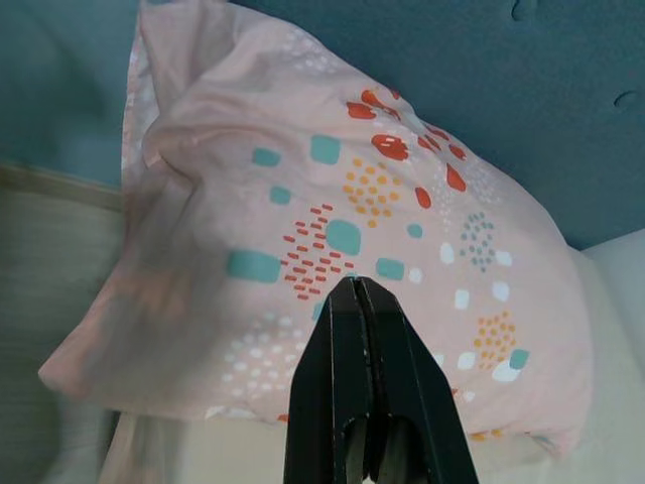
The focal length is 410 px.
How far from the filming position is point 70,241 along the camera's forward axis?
2.835ft

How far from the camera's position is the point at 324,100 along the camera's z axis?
1.042ft

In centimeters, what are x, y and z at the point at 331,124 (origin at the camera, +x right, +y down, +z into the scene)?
(0.7, -8.5, 32.0)

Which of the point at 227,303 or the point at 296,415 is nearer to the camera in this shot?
the point at 296,415

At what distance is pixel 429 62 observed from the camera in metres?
0.404

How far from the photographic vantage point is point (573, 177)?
56.2 centimetres

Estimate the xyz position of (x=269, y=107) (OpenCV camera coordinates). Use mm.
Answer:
(-38, -93, 302)

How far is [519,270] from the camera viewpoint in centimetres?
37.5

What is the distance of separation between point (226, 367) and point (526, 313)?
0.262m

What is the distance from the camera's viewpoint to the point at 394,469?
0.229ft

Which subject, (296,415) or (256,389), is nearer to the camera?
(296,415)

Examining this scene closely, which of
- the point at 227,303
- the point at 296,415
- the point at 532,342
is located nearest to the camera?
the point at 296,415

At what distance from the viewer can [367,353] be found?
0.259 ft

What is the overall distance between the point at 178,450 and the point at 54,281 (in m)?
0.711

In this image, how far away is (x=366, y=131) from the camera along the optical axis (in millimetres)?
328

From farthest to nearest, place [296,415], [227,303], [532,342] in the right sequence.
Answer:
[532,342], [227,303], [296,415]

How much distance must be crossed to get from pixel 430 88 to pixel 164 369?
36.5 cm

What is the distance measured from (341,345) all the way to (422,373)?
0.016m

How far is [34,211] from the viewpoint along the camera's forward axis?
854 millimetres

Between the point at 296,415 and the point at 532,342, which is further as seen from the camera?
the point at 532,342

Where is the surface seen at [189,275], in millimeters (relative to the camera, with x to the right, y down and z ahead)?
(-86, 27, 267)

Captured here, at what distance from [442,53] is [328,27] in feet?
0.375

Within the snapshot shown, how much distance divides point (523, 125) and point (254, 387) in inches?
16.42
